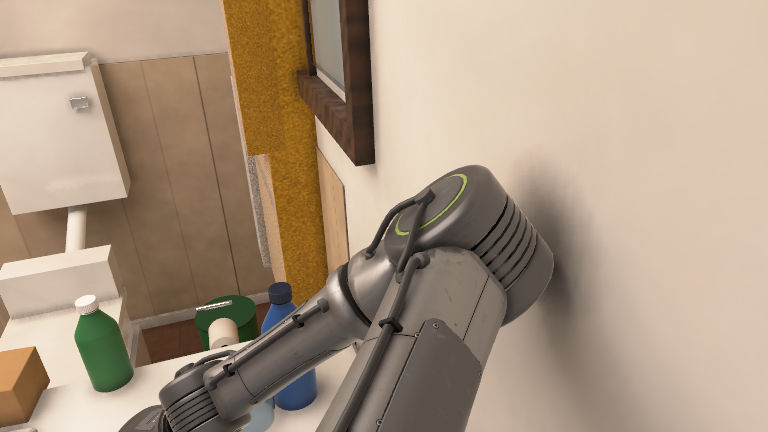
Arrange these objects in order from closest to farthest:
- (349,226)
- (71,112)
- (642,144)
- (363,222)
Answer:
(642,144) < (363,222) < (349,226) < (71,112)

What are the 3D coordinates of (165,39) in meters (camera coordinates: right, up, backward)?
(-0.933, 0.753, -2.270)

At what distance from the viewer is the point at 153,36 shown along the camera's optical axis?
2251 mm

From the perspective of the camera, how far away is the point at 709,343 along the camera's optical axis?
30.2 cm

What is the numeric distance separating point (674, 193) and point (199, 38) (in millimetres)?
2351

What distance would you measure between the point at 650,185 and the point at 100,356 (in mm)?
1211

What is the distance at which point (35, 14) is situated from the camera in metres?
2.086

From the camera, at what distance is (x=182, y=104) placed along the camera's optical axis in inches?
94.22

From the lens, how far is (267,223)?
6.247ft

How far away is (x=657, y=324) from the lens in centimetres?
33.8

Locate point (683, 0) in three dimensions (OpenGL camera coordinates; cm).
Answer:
(15.7, 11.3, -27.9)

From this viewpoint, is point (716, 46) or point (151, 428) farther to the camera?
point (151, 428)

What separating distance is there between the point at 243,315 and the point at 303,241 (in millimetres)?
1034

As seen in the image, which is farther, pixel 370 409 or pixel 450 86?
pixel 450 86

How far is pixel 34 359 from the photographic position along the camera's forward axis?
1.217m

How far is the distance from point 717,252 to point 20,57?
251.1 cm

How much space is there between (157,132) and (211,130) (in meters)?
0.234

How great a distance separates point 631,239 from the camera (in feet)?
1.139

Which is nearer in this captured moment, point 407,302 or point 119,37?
point 407,302

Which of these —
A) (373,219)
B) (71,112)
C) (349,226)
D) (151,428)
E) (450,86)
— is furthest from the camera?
(71,112)

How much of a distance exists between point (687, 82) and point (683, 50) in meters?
0.017

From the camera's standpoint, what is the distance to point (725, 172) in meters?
0.273

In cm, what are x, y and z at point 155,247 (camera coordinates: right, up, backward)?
(-113.4, -15.6, -264.0)
